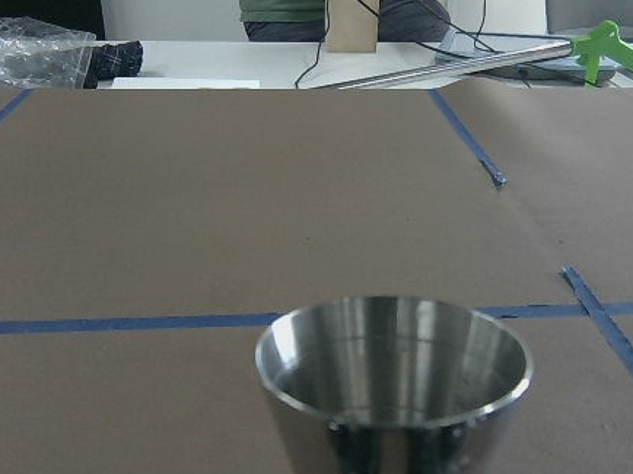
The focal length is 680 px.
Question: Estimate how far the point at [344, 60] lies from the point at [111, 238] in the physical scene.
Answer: The point at [111, 238] and the point at [344, 60] sit about 88 centimeters from each other.

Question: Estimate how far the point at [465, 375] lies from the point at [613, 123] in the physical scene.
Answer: The point at [613, 123] and the point at [465, 375] sit about 51 centimeters from each other.

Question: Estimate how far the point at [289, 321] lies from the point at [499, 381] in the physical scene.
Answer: The point at [499, 381] and the point at [289, 321] sit about 5 centimeters from each other.

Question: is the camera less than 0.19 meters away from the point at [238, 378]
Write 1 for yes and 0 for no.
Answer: 0

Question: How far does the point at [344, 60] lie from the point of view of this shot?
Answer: The distance between the lens and the point at [344, 60] is 121 centimeters.

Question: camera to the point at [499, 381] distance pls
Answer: The range from the camera to the point at [499, 381] is 16 centimeters.

